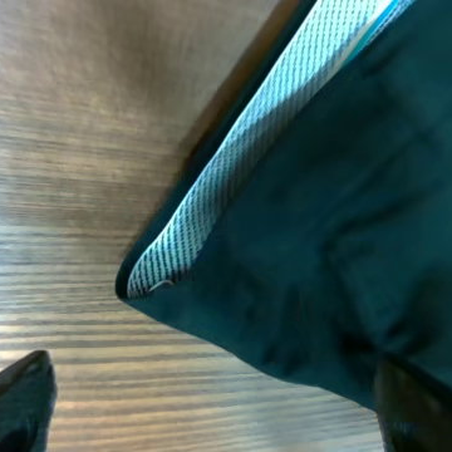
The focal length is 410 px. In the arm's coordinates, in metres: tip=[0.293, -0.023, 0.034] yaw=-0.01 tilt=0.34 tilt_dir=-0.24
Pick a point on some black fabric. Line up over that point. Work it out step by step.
Black fabric: at (413, 240)
Where the gripper would land: (171, 266)
Gap right in the image ≈ 0.096 m
Gap up in the image ≈ -0.007 m (measured parallel to the ground, though from here the point appears above the landing spot)
Image right, in the arm's axes = (cos(yaw), sin(yaw)) = (cos(-0.01), sin(-0.01)) = (1.000, -0.010)
Image up, in the arm's axes = (-sin(yaw), cos(yaw)) = (0.010, 1.000)
Move = gap right × image right + gap up × image up = 0.096 × (1.000, -0.010) + (-0.007) × (0.010, 1.000) = (0.096, -0.008) m
Goal = tip + move = (0.293, -0.023) + (0.096, -0.008) = (0.389, -0.031) m
Distance to move = √(0.096² + (-0.008)²) = 0.096 m
Lined up already (within 0.02 m)? 0.096 ≥ 0.02, so no
